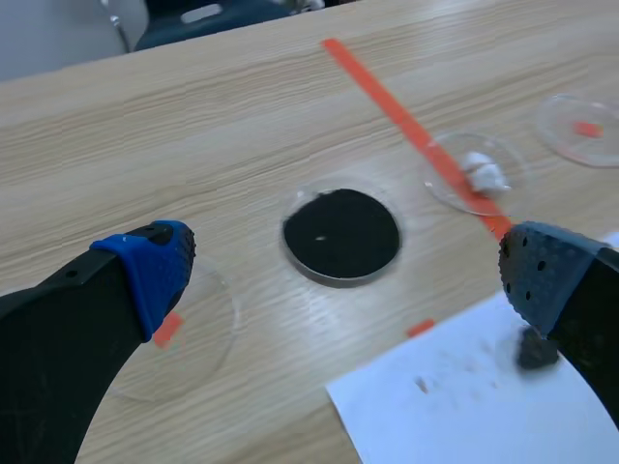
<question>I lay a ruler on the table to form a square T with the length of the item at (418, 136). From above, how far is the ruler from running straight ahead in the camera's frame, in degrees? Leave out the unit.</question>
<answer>64</answer>
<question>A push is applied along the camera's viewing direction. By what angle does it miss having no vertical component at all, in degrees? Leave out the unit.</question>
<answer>55</answer>
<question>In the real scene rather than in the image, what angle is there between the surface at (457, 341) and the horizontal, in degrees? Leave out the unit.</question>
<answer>0</answer>
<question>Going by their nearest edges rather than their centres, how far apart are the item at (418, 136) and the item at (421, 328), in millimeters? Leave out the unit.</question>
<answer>90</answer>
